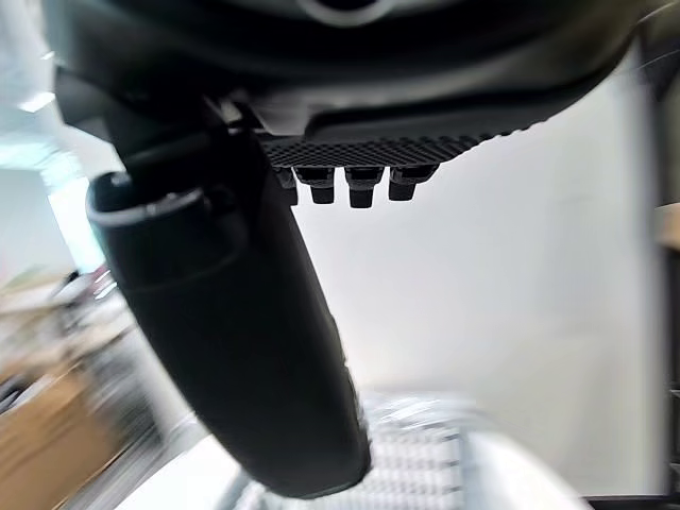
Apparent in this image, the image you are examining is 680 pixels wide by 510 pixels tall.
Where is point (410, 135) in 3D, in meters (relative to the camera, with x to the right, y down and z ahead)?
(0.015, -0.027, 0.066)

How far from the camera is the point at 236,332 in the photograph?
0.066 metres

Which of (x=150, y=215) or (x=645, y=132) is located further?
(x=645, y=132)

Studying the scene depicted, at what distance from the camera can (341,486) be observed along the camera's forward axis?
9.9 centimetres

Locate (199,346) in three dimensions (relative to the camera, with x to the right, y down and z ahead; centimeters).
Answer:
(-2.9, 1.7, 6.6)

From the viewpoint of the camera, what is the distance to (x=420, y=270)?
0.695 metres

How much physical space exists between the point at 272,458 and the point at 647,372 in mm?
899

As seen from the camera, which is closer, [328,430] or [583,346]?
[328,430]

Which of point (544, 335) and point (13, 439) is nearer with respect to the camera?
point (544, 335)

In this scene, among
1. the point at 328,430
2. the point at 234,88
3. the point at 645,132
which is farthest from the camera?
the point at 645,132

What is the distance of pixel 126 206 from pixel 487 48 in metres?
0.064

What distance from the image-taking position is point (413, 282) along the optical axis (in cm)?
70.0

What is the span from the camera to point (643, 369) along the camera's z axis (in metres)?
0.667

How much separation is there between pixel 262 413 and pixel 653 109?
0.822 m

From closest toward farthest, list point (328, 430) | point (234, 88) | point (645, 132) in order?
point (234, 88), point (328, 430), point (645, 132)

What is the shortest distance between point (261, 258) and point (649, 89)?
822mm

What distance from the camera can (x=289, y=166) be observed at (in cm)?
9.3

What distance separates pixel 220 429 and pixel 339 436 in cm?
3.1

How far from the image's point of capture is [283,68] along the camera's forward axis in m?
0.050

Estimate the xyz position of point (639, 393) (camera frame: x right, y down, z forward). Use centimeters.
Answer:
(63.9, 27.5, 67.5)

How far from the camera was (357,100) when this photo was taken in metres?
0.056

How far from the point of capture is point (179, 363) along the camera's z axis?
68 millimetres

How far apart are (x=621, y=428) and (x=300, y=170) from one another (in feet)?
3.097
